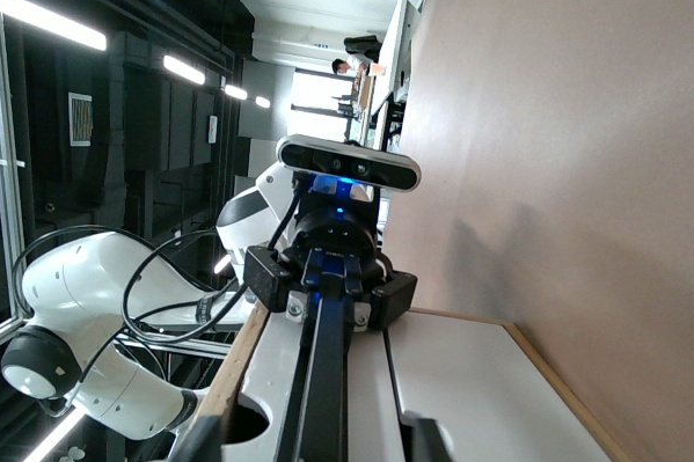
bar pixel:
x=323, y=363
